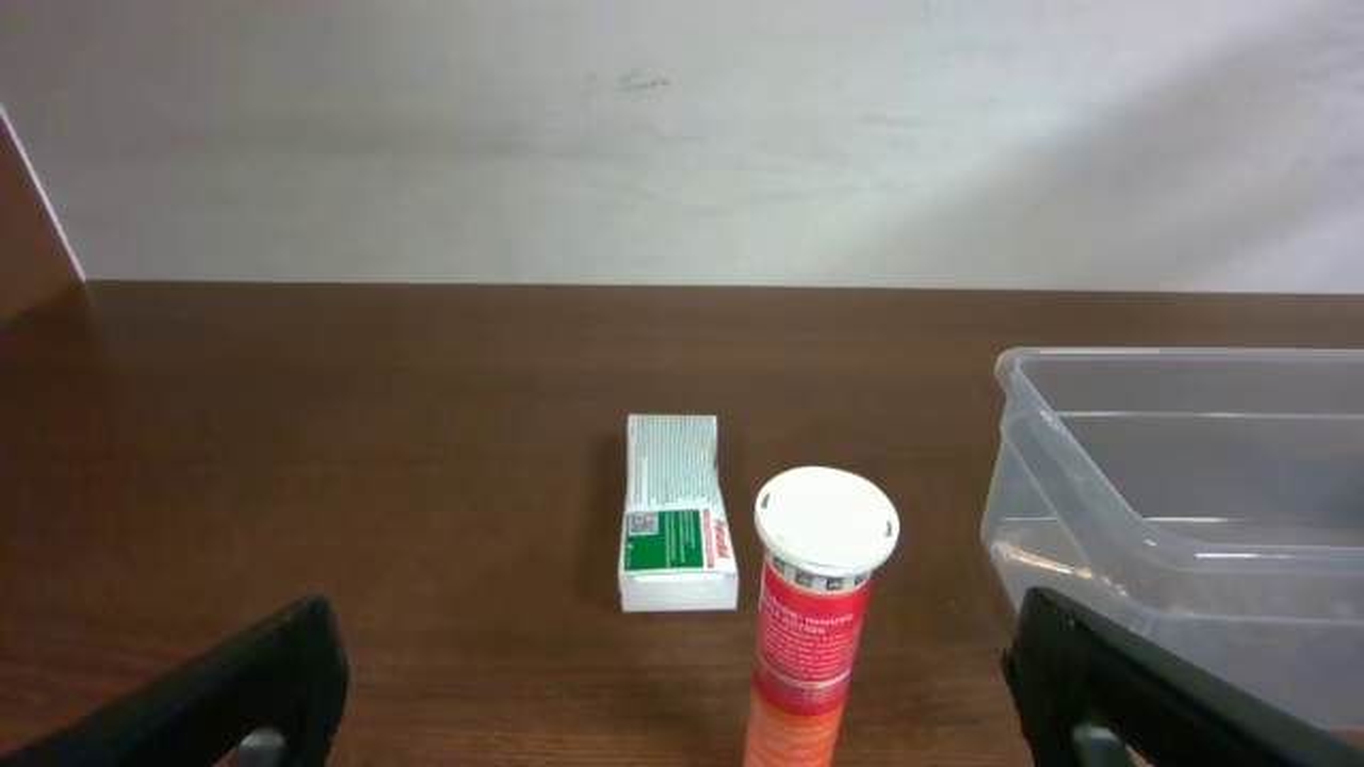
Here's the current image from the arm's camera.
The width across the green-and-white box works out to five centimetres.
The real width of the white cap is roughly three centimetres.
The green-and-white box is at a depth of thirty centimetres.
